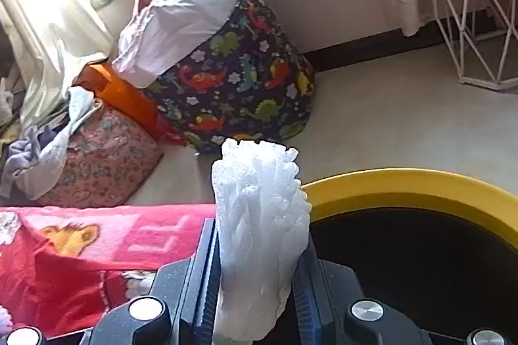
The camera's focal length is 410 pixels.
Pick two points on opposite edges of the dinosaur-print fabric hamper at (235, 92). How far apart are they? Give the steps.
True size ≈ 49.7 cm
Opposite edges: (193, 145), (284, 33)
Apparent size = √((284 - 193)² + (145 - 33)²) = 144 px
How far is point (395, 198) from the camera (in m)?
0.262
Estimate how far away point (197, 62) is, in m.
1.149
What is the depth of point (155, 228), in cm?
40.4
